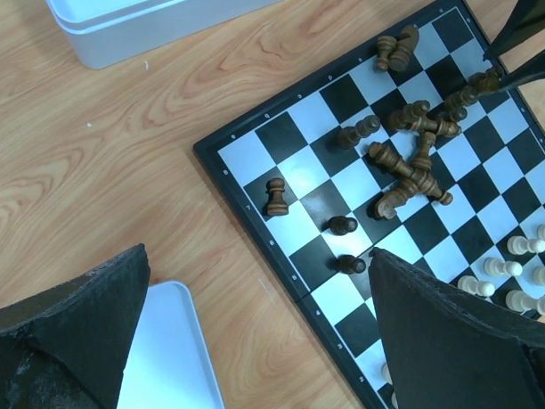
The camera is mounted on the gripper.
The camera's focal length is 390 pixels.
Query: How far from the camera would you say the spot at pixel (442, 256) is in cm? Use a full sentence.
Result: The range from the camera to the spot at pixel (442, 256) is 32.3 cm.
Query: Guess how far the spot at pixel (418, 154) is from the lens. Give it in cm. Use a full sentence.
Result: The distance between the lens and the spot at pixel (418, 154) is 31.5 cm.
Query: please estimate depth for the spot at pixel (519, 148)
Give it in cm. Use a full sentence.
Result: The distance between the camera and the spot at pixel (519, 148) comes out to 35.1 cm.
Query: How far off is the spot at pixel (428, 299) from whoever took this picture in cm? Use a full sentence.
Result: Along the camera's viewing axis, the spot at pixel (428, 299) is 9.9 cm out.
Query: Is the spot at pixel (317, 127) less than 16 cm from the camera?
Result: No
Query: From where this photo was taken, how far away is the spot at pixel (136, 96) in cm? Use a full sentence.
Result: The z-distance from the camera to the spot at pixel (136, 96) is 29.6 cm.
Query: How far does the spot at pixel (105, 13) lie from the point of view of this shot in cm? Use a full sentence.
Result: The distance between the camera and the spot at pixel (105, 13) comes out to 23.7 cm.
